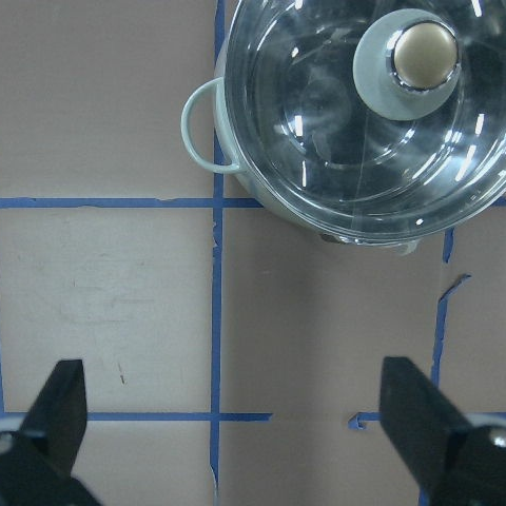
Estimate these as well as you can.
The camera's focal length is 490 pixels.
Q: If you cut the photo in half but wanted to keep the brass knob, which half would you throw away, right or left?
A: Left.
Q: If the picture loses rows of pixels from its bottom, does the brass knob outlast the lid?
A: Yes.
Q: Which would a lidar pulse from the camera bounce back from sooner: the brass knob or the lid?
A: The brass knob.
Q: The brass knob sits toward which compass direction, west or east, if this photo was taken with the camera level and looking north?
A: East.
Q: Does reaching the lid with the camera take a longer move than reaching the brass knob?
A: Yes.
